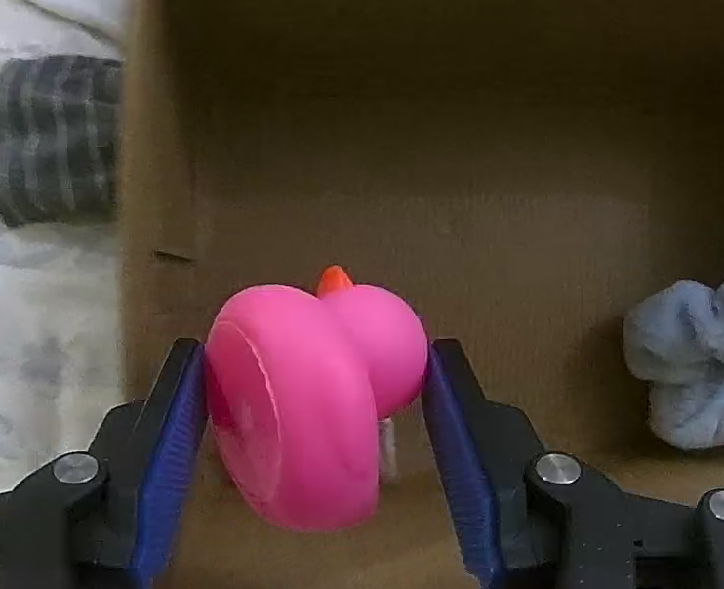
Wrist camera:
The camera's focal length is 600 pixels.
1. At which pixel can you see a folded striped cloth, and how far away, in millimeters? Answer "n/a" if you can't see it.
x=55, y=138, 252 mm
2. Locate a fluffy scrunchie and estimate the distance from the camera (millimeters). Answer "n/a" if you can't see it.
x=723, y=362, 232 mm
